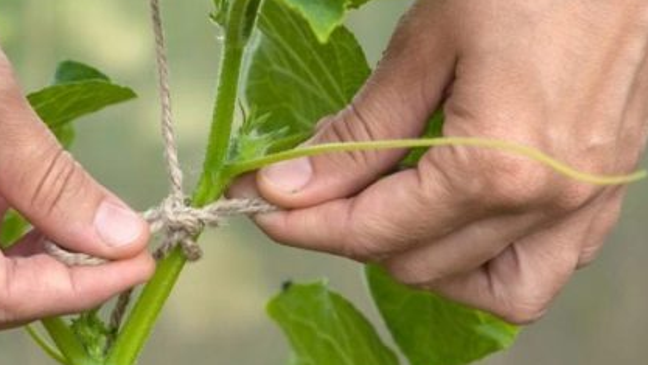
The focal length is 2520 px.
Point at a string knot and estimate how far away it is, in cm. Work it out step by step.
Position in the image: (176, 227)
Opposite edges: (52, 255), (272, 205)
Apparent size = sqrt((272 - 52)**2 + (255 - 205)**2) = 226 px
Real size ~ 7.0 cm
Distance = focal length * real size / apparent size = 2520 * 7.0 / 226 = 78.1 cm
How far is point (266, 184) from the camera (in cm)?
78.5
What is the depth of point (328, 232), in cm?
79.6
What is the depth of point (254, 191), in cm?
79.6
